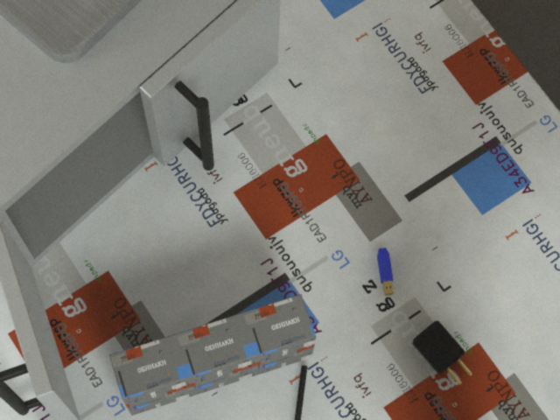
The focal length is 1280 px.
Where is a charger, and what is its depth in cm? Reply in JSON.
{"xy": [439, 349], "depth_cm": 114.2}
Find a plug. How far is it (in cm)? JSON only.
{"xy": [385, 270], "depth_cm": 117.4}
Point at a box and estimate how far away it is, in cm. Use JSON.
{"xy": [213, 354], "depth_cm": 106.8}
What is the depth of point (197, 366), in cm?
106.5
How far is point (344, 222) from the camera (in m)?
1.198
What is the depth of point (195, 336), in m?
1.073
